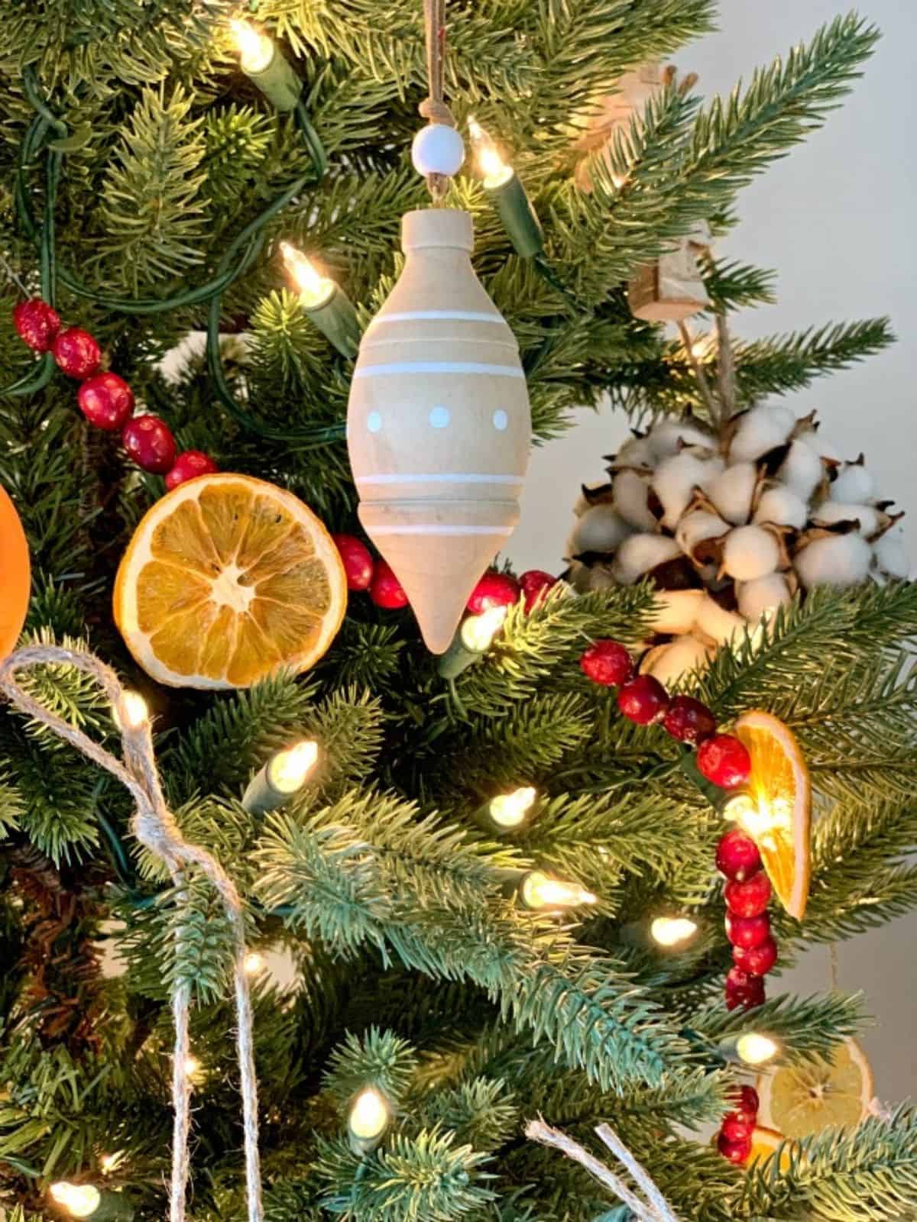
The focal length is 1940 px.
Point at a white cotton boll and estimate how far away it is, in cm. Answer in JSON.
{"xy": [834, 561], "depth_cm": 69.4}
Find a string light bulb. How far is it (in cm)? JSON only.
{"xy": [553, 892], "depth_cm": 57.6}
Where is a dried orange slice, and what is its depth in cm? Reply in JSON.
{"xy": [229, 584], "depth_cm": 60.3}
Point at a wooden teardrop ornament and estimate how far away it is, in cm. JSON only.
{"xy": [439, 425], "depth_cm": 51.9}
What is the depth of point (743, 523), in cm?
70.1
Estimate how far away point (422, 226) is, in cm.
53.9
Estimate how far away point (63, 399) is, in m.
0.628
